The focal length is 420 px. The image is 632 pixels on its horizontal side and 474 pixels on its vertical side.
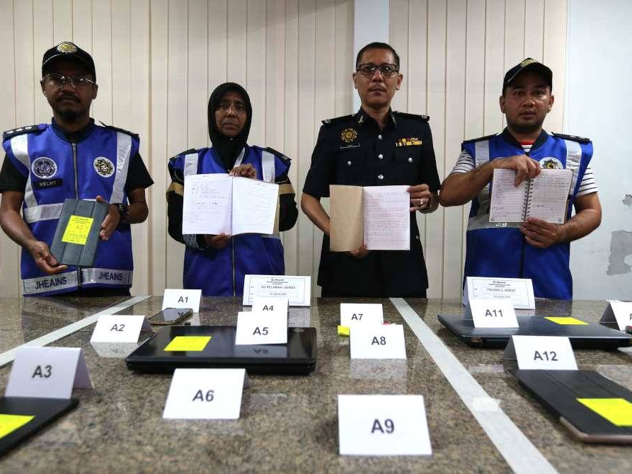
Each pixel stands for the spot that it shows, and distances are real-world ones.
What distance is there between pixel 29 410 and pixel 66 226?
970 millimetres

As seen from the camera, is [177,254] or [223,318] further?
[177,254]

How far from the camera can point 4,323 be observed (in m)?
1.09

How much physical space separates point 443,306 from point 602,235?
216 cm

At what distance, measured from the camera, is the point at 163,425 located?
21.5 inches

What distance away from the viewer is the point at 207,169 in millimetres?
2081

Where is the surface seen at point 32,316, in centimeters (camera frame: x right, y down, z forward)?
(-81, 23, 118)

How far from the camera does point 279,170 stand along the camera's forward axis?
7.02 feet

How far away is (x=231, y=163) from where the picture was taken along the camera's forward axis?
6.90 ft

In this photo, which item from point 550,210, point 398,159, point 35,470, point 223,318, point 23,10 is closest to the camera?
point 35,470

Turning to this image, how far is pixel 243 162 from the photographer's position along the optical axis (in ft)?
6.90

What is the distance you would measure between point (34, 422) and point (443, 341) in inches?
30.6

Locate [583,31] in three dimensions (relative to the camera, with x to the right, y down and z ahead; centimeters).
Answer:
(177, -136, 276)

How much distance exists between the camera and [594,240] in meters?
2.87

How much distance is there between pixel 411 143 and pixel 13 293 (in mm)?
2807

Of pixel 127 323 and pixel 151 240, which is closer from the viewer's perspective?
pixel 127 323

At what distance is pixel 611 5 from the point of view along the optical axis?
2.76 metres

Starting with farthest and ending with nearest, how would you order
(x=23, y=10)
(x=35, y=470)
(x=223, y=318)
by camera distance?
(x=23, y=10), (x=223, y=318), (x=35, y=470)

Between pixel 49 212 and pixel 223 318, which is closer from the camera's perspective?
pixel 223 318

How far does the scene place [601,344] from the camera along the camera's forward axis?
883 mm

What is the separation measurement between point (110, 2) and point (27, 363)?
291 cm

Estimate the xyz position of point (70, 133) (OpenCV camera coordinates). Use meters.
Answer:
(-1.09, -0.46, 1.84)

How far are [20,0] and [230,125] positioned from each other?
196 cm
